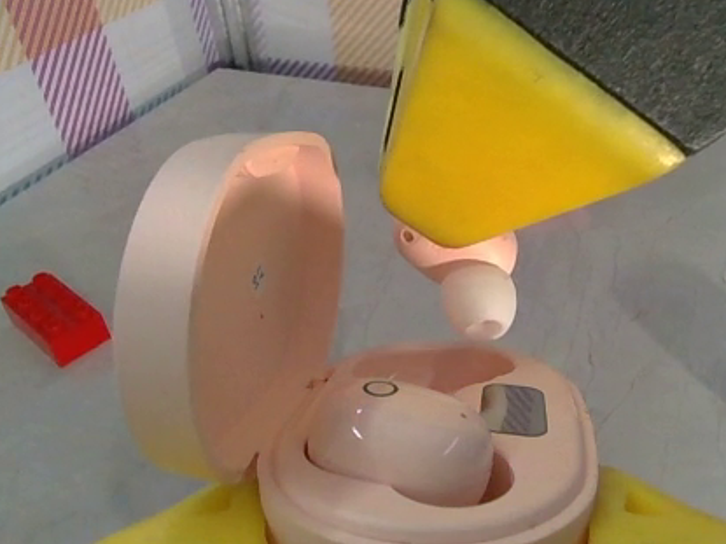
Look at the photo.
how far away is the surface at (100, 156) from the camera in this shot
roughly 61.2 cm
Calculate the distance from the surface at (160, 343) to the surface at (411, 366).
roughly 5.1 cm
What's the distance to the surface at (411, 366) from the camera position?
roughly 10.6 cm
which one closer to camera, the surface at (39, 364) or the surface at (240, 258)?
the surface at (240, 258)
Is the gap between the camera and the surface at (160, 343) smaller than 20 cm?
yep
